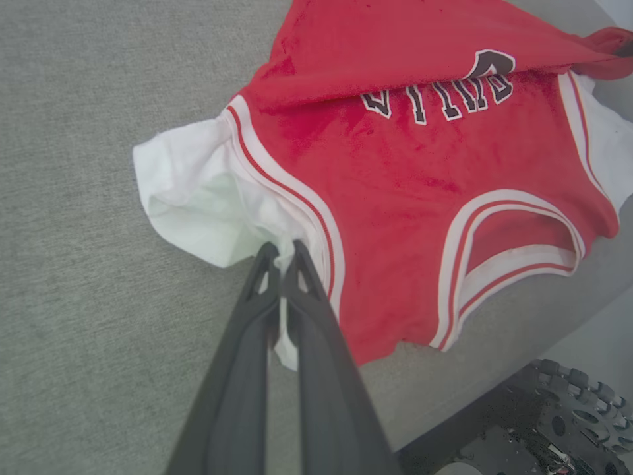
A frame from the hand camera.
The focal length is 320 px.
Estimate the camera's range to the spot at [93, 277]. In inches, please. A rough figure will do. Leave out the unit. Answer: 6
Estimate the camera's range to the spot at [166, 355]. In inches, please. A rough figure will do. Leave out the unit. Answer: 6
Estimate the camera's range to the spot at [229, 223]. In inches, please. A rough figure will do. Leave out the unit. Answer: 6
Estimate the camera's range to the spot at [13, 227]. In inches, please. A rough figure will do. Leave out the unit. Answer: 5
